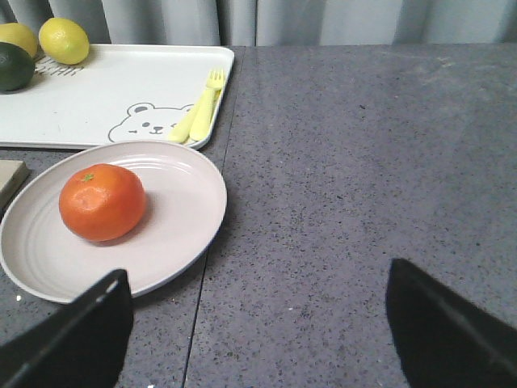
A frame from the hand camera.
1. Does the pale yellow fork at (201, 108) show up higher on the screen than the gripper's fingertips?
Yes.
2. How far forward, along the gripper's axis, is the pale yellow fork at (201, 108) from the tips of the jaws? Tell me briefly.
41.3 cm along the approach axis.
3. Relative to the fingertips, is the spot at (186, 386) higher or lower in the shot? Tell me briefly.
In the shot, the spot at (186, 386) appears lower than the fingertips.
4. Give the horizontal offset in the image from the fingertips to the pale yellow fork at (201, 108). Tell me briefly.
Maybe 7.6 cm left.
